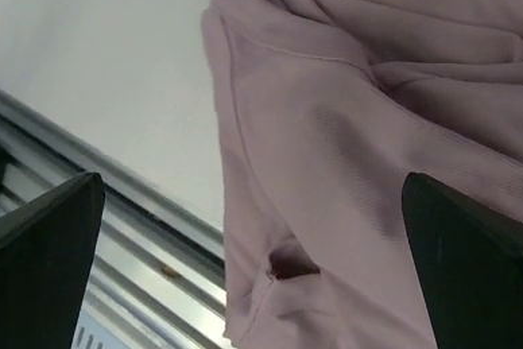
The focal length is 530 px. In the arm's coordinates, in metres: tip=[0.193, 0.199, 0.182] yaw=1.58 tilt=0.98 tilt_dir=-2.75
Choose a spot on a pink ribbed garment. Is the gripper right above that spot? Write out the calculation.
Pink ribbed garment: at (418, 34)
Where the gripper would land: (373, 160)
Offset right in the image ≈ 0.012 m
Offset up in the image ≈ 0.064 m
Image right, in the arm's axes = (cos(yaw), sin(yaw)) = (cos(1.58), sin(1.58)) = (-0.009, 1.000)
Image up, in the arm's axes = (-sin(yaw), cos(yaw)) = (-1.000, -0.009)
Move = offset right · image right + offset up · image up = 0.012 · (-0.009, 1.000) + 0.064 · (-1.000, -0.009) = (-0.064, 0.011) m
Target = tip + move = (0.193, 0.199) + (-0.064, 0.011) = (0.129, 0.210) m
Distance to move = √((-0.064)² + 0.011²) = 0.065 m
Lined up (within 0.02 m)? 0.065 ≥ 0.02, so no
